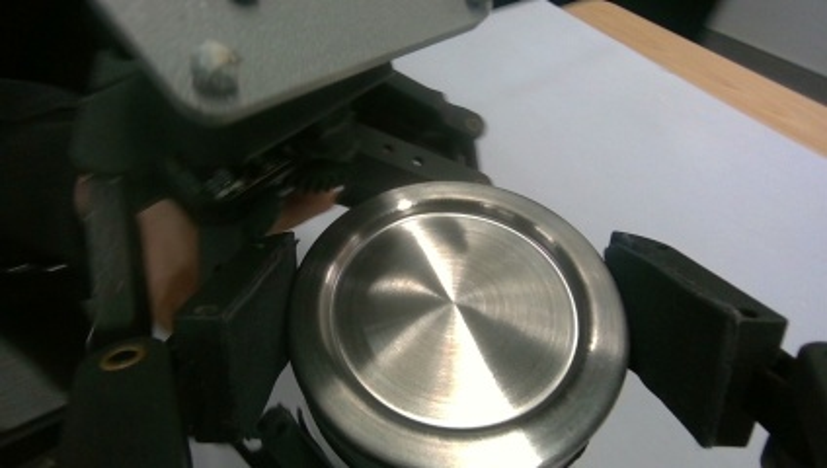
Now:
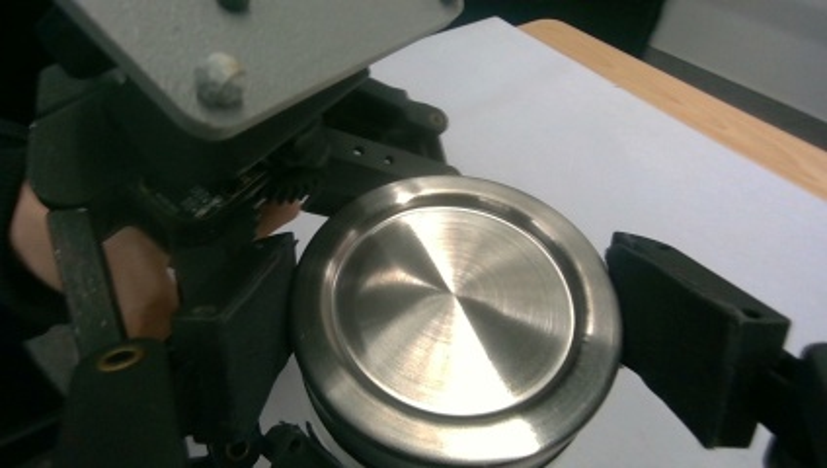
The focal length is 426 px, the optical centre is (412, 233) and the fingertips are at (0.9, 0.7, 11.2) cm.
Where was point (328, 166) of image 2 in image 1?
[356, 161]
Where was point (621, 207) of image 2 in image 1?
[669, 202]
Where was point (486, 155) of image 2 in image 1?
[526, 139]
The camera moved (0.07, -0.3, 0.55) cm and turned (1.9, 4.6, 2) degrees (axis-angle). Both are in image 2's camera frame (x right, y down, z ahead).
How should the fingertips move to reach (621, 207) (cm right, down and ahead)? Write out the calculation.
Same point in image 1: (669, 202)
Lens distortion: small
Without the rotation = (669, 202) rotated by (-1.9, -4.6, -2) degrees = (623, 209)
Parallax in x = 623 - 621 = 2 px, too small to triangulate
Estimated depth ≈ 31.8 cm
Right of the camera = (x - centre x) · depth / focal length = (621 - 412) · 31.8 / 426 = 15.6 cm
Down from the camera = (y - centre y) · depth / focal length = (207 - 233) · 31.8 / 426 = -1.9 cm
Offset = (right, down, depth) - fingertips = (15.6, -1.9, 31.8) - (0.9, 0.7, 11.2) = (14.7, -2.6, 20.6) cm
Would closing now pinch that exact spot? no
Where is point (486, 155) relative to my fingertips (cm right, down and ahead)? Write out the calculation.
Same point in image 1: (526, 139)
Lens distortion: small
Without the rotation = (526, 139) rotated by (-1.9, -4.6, -2) degrees = (486, 152)
Parallax in y = 152 - 155 = -3 px, too small to triangulate
Estimated depth ≈ 36.3 cm
Right of the camera = (x - centre x) · depth / focal length = (486 - 412) · 36.3 / 426 = 6.3 cm
Down from the camera = (y - centre y) · depth / focal length = (155 - 233) · 36.3 / 426 = -6.6 cm
Offset = (right, down, depth) - fingertips = (6.3, -6.6, 36.3) - (0.9, 0.7, 11.2) = (5.4, -7.3, 25.1) cm
Would closing now pinch that exact spot? no
